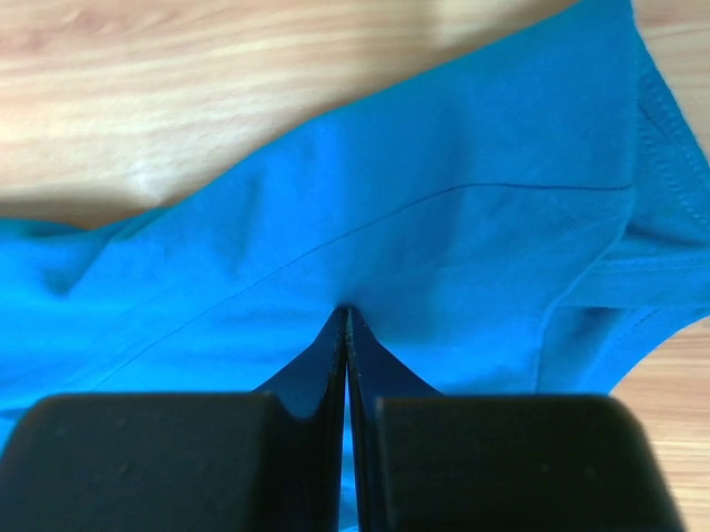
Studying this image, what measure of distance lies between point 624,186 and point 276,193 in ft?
0.310

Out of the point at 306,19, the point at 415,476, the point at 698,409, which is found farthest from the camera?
the point at 698,409

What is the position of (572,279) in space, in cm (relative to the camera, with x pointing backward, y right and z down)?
(-12.8, 6.7, 0.5)

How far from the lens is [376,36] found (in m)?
0.106

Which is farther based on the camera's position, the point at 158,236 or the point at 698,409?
the point at 698,409

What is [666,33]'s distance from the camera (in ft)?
0.331

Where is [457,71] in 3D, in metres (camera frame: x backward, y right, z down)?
(-0.105, 0.026, -0.047)

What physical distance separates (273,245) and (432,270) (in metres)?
0.049

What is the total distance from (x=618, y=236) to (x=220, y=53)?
0.391 ft

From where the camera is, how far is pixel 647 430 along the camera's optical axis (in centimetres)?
16.6

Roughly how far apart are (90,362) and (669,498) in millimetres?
182

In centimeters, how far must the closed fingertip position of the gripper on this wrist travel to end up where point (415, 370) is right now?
3.1

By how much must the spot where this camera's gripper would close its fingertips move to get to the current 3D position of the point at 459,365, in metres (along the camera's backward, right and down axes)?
(-0.001, 0.039, 0.015)

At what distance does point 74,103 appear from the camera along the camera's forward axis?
121 millimetres

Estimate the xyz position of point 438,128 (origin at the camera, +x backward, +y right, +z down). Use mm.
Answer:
(-111, 23, -35)

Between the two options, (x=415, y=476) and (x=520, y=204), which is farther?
(x=520, y=204)

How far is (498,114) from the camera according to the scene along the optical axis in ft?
0.356

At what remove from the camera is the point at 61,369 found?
0.166 metres

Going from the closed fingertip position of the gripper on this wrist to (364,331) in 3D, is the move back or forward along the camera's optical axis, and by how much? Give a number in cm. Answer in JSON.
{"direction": "back", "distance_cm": 2.8}

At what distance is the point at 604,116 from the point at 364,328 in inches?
3.29

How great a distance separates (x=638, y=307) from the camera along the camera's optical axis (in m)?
0.132

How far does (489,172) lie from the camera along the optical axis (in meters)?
0.116

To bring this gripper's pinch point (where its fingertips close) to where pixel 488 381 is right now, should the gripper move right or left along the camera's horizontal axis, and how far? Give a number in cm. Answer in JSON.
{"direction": "right", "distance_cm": 5.1}

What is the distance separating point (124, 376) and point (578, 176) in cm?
17.0

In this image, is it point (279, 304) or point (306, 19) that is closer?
point (306, 19)

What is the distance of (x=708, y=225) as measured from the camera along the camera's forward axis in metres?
0.116

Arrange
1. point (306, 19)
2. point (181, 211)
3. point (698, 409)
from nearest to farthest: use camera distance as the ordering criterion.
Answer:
point (306, 19) < point (181, 211) < point (698, 409)
